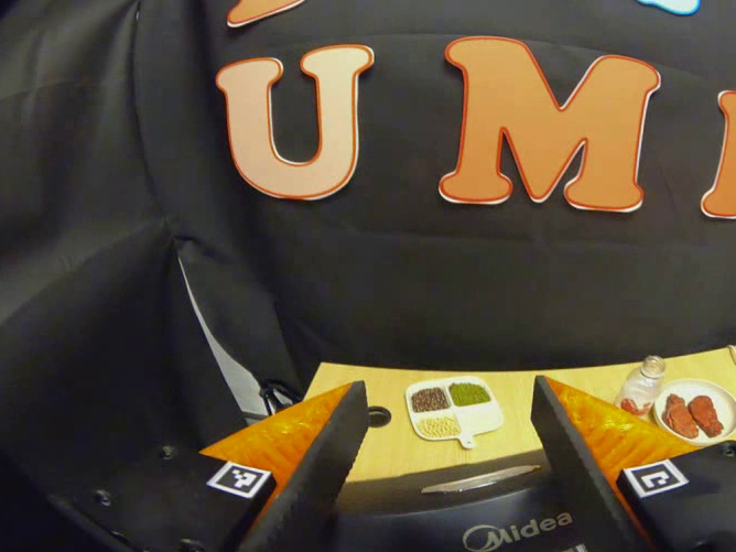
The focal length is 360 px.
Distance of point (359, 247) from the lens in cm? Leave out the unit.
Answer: 66.7
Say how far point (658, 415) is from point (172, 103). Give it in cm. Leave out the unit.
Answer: 121.5
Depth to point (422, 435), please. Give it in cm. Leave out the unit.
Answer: 53.6
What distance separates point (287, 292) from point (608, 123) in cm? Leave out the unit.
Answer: 78.1
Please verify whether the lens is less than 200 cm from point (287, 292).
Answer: Yes
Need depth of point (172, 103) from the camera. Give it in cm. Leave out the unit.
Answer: 61.2
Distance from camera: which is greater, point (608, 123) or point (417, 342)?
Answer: point (417, 342)
